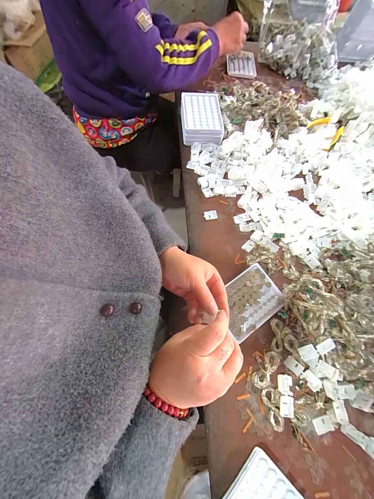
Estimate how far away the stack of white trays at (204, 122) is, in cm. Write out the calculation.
Edge pixels: (202, 92), (202, 144)
Physical size: about 12.9 cm
Size in the image = 144 - 92 = 52 px
Focal length: about 190 px
Distance from the camera = focal length * physical size / size in the image = 190 * 12.9 / 52 = 47.1 cm
